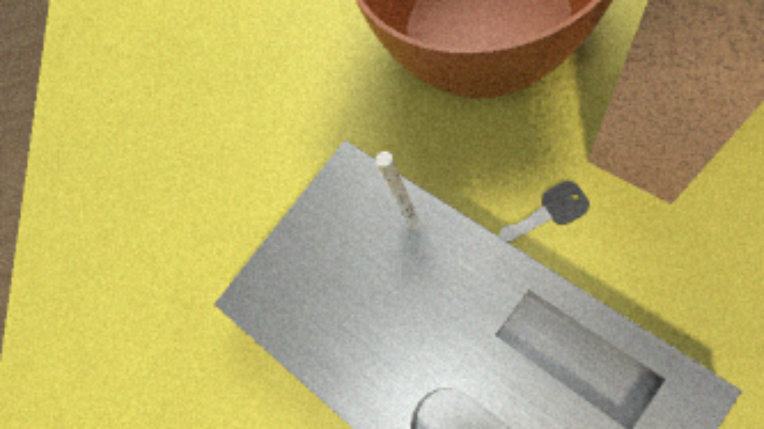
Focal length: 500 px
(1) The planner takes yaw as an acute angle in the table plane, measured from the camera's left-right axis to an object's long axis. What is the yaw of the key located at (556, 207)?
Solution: 26 deg
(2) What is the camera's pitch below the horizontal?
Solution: 66 deg
